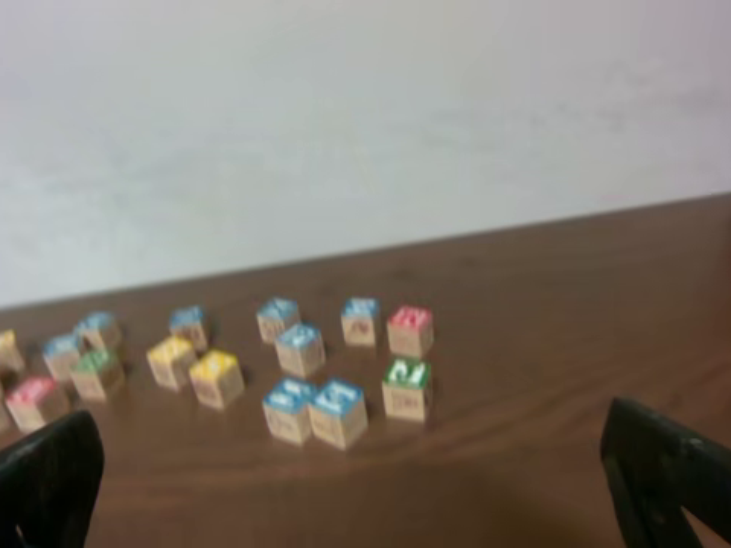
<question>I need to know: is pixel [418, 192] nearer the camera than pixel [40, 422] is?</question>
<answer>no</answer>
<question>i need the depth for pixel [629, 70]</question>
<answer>58.3 cm</answer>
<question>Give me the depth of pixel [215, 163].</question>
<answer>56.8 cm</answer>
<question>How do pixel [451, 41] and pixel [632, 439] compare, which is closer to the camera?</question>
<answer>pixel [632, 439]</answer>
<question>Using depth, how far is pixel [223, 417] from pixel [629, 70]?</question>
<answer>58.0 cm</answer>
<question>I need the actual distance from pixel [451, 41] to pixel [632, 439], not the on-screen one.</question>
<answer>54.1 cm</answer>
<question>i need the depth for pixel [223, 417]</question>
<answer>38.5 cm</answer>
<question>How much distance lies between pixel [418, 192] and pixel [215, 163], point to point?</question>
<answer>24.6 cm</answer>
